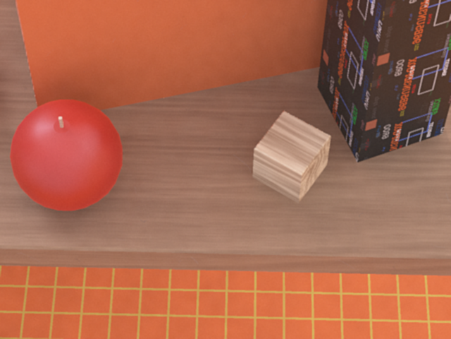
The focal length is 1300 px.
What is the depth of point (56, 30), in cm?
90.7
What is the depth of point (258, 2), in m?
0.937
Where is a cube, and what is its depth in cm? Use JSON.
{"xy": [291, 156], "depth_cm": 93.1}
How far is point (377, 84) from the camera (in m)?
0.894
